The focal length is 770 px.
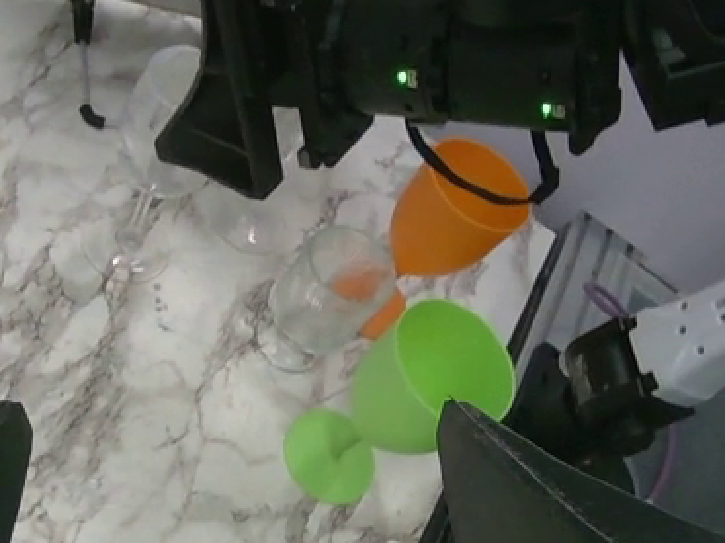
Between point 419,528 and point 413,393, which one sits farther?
point 419,528

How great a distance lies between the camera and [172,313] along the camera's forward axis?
0.572 m

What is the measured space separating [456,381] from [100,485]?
0.238m

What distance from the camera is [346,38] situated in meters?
0.326

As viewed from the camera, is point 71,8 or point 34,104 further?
point 71,8

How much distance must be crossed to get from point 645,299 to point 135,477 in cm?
60.3

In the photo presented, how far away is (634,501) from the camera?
9.6 cm

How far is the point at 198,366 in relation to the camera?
21.97 inches

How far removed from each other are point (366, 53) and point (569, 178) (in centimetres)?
60.5

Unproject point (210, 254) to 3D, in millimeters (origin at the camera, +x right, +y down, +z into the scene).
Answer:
(-125, -13, 620)

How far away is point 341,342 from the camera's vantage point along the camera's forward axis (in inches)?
22.45

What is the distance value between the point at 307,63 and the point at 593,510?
10.44 inches

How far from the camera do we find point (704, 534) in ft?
0.286

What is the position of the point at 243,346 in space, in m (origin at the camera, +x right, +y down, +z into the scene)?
(-0.093, 0.059, 0.588)

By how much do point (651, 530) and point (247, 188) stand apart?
0.303 metres

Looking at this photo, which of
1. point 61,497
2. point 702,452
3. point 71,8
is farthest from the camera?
point 702,452

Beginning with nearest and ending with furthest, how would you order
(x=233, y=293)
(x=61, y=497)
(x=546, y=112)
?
(x=546, y=112) → (x=61, y=497) → (x=233, y=293)

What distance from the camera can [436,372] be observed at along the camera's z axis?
0.488m

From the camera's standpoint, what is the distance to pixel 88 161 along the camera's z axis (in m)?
0.612

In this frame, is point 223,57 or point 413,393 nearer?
point 223,57

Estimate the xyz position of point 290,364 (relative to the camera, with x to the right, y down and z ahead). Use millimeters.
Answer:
(-57, 73, 598)

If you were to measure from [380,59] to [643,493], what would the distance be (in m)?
0.539

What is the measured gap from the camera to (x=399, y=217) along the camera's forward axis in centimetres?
58.2
